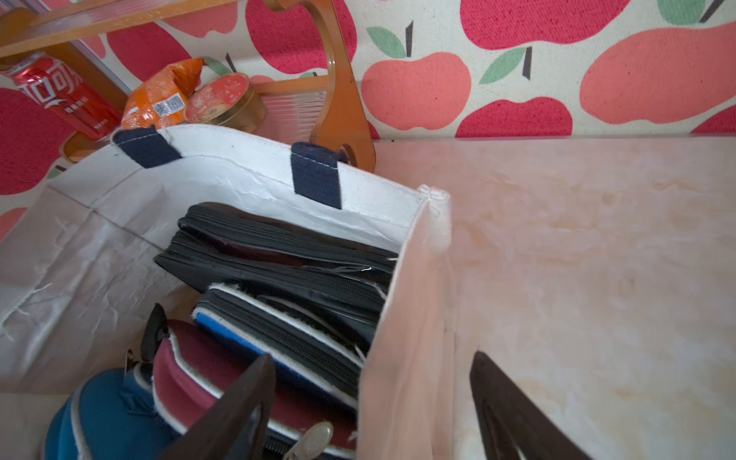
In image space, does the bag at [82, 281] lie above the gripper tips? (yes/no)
Yes.

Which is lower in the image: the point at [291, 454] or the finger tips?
In the image, the point at [291, 454] appears lower than the finger tips.

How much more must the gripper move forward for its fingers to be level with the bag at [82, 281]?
The forward distance from the fingertips along the gripper's axis to the bag at [82, 281] is 10.6 cm.

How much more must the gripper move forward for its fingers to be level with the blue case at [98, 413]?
The forward distance from the fingertips along the gripper's axis to the blue case at [98, 413] is 4.0 cm.

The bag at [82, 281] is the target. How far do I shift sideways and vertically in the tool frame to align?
Aligning the claw with the bag at [82, 281] in the gripper frame takes 24.0 cm left and 4.9 cm down.

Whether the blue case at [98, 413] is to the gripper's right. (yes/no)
No

